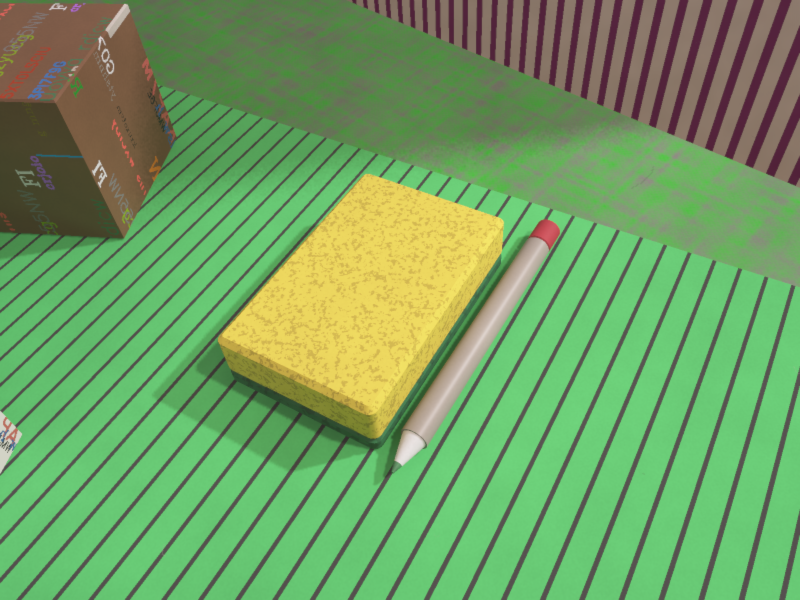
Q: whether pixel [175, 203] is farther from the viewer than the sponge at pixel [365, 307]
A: Yep
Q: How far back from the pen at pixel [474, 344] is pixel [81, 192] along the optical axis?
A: ~4.0 cm
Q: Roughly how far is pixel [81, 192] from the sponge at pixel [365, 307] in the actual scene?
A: ~13.4 cm
